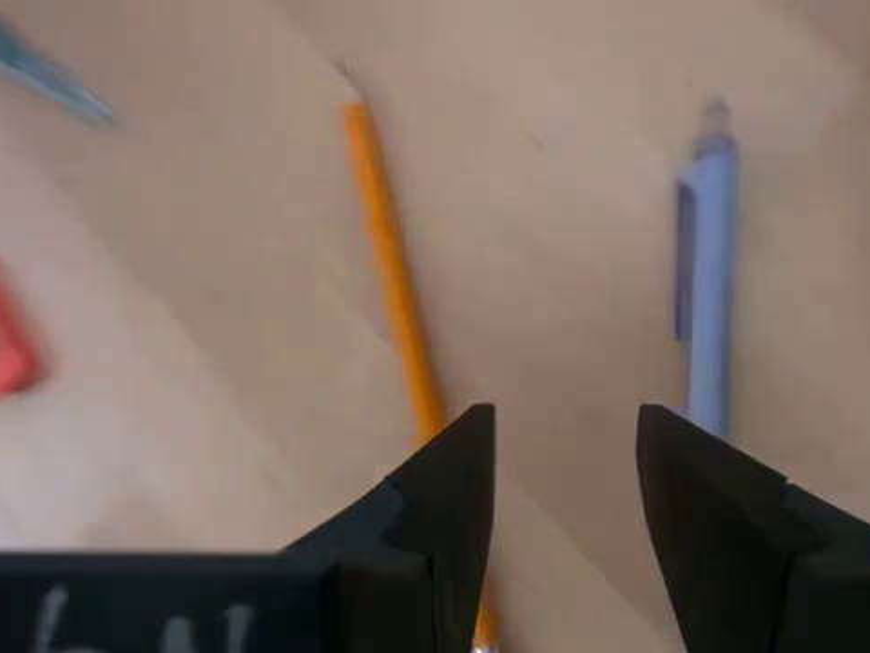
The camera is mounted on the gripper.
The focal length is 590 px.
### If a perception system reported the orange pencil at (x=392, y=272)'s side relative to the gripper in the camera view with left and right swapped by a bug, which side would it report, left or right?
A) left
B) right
B

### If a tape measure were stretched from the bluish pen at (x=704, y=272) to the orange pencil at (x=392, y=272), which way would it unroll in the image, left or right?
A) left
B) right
A

